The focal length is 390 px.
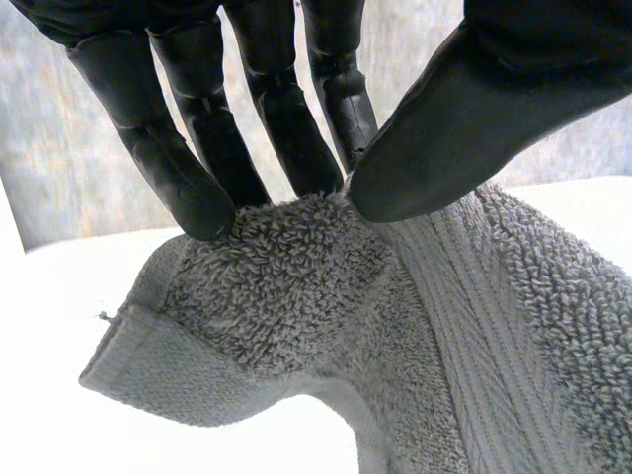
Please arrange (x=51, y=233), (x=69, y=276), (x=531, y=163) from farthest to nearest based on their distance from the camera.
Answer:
1. (x=531, y=163)
2. (x=51, y=233)
3. (x=69, y=276)

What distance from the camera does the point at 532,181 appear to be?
32.90 inches

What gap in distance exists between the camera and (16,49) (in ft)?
1.697

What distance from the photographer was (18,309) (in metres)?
0.409

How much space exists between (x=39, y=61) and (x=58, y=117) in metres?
0.073

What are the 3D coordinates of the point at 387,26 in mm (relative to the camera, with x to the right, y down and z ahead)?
(118, -359, 645)

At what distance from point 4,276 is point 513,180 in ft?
2.962

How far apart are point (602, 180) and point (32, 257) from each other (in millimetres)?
1107

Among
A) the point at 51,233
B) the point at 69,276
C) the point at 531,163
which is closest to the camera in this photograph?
the point at 69,276

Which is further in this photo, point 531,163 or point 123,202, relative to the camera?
point 531,163

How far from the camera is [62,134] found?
56.4cm

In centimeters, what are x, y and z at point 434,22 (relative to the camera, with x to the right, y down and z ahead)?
(20.2, -37.7, 66.5)

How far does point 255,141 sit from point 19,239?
0.384 meters

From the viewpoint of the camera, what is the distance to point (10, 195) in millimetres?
566

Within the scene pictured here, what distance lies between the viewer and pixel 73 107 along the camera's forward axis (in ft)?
1.825

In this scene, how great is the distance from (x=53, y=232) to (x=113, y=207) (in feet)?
0.315

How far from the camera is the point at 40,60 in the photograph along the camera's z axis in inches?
20.80

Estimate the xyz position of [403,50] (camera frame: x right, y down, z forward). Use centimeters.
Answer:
(14.9, -32.8, 66.6)

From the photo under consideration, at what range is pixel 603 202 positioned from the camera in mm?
690

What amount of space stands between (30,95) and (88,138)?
0.087 meters

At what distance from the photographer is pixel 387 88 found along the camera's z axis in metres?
0.680

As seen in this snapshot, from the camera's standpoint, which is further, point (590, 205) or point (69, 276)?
point (590, 205)
